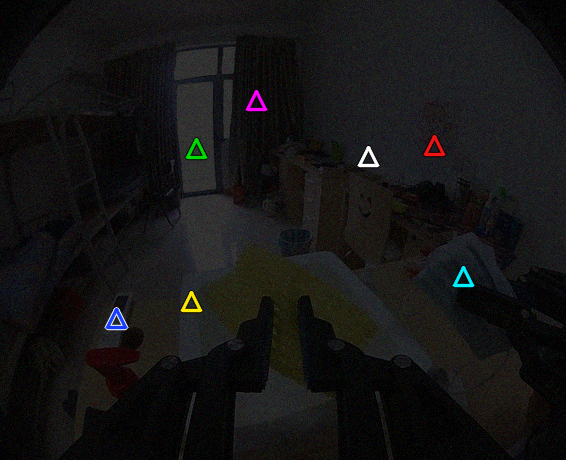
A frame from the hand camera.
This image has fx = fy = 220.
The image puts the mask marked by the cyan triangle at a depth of 0.09m.
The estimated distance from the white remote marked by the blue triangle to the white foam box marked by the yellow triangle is 0.27m.
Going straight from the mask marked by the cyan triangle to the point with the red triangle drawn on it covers 1.43m.
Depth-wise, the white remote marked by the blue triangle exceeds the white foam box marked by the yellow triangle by 0.12m.
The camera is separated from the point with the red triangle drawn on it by 1.03m.
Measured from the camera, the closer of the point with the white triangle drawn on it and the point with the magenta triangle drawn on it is the point with the white triangle drawn on it.
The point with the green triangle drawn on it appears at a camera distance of 3.04m.
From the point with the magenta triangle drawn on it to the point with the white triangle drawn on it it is 2.09m.
